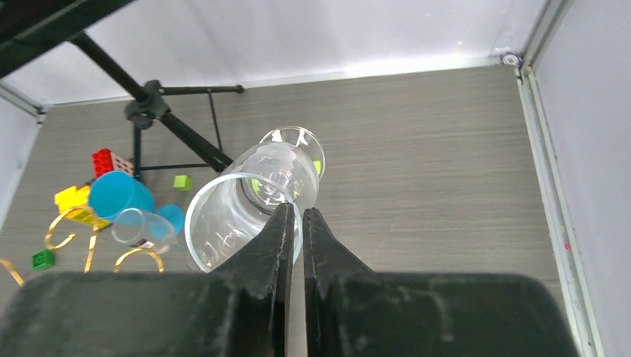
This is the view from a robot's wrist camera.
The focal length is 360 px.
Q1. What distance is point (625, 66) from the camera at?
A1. about 45.9 cm

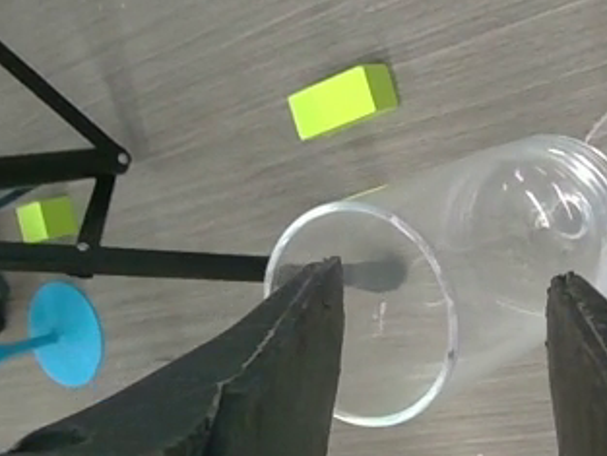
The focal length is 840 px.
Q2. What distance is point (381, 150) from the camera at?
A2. about 44.7 cm

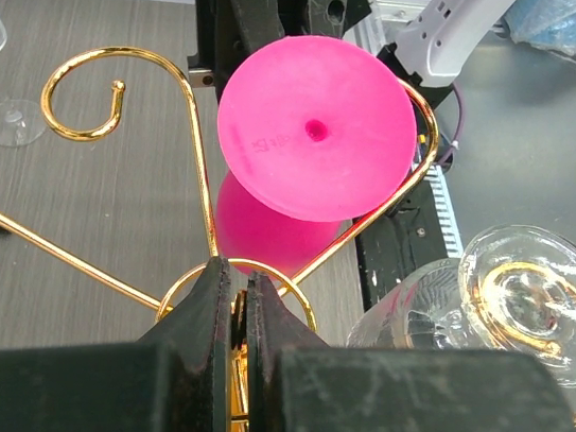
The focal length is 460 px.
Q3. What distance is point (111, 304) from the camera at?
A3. about 46.4 cm

